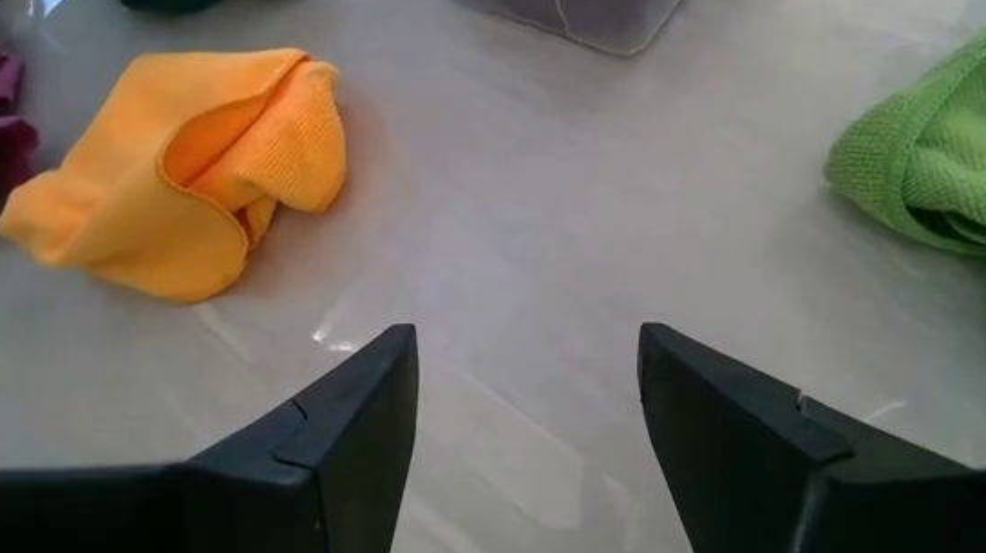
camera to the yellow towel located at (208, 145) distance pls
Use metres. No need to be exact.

I'd say 0.27 metres.

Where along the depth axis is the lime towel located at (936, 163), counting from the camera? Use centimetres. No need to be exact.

Approximately 19 centimetres.

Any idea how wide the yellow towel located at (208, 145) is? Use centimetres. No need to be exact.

Close to 15 centimetres.

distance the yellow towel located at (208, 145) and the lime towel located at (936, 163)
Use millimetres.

roughly 283 millimetres

